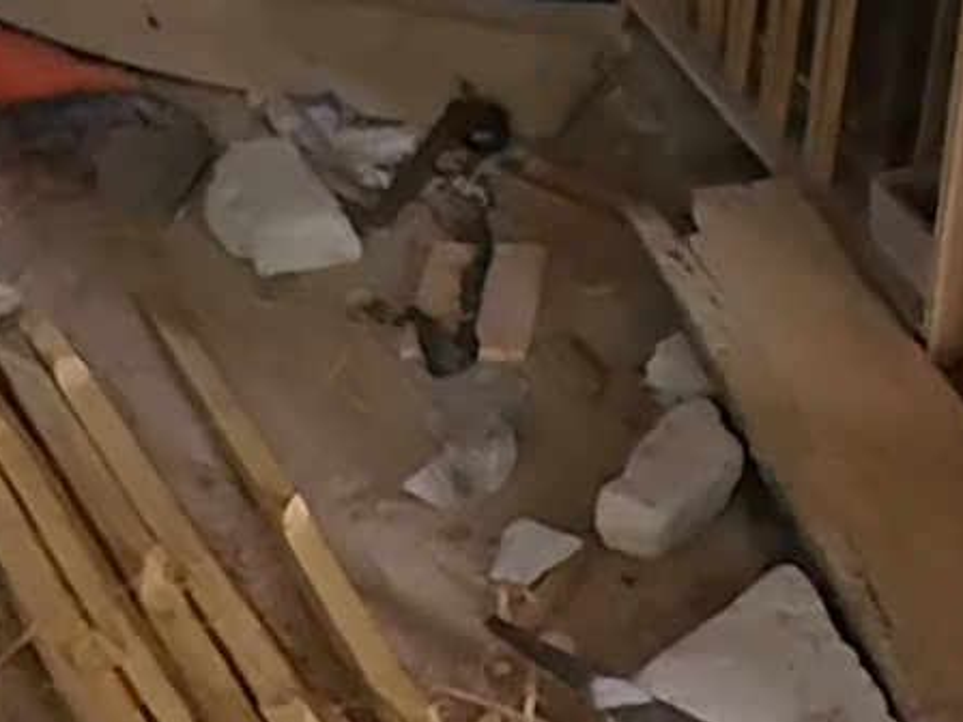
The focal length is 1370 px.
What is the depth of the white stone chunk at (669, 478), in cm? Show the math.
Opposite edges: (721, 417), (607, 547)
Actual size ≈ 14.7 cm
Size in pixels = √((721 - 607)² + (547 - 417)²) = 173 px
Distance from the camera = focal length · actual size / size in pixels = 1370 · 14.7 / 173 = 116.4 cm
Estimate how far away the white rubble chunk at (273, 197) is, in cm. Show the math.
Opposite edges: (204, 216), (347, 216)
Actual size ≈ 15.6 cm
Size in pixels = 347 - 204 = 143 px
Distance from the camera = focal length · actual size / size in pixels = 1370 · 15.6 / 143 = 149.5 cm
